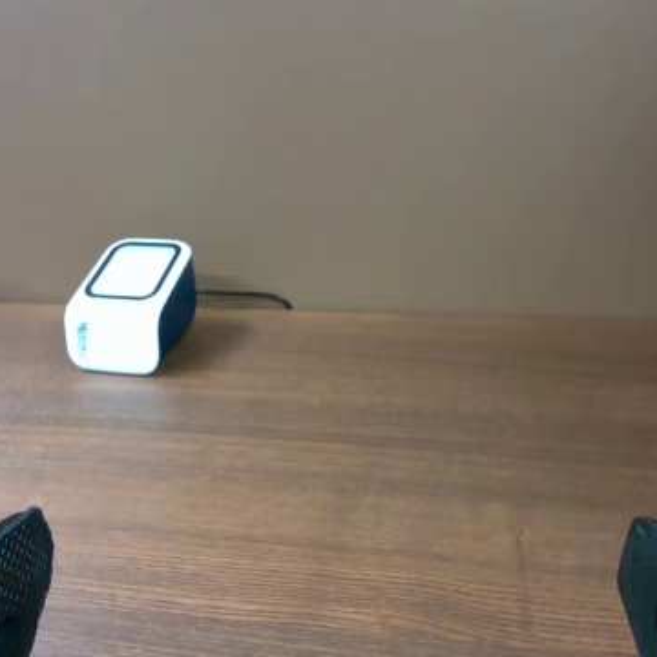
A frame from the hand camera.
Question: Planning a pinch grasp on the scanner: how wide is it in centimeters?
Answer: 10.8

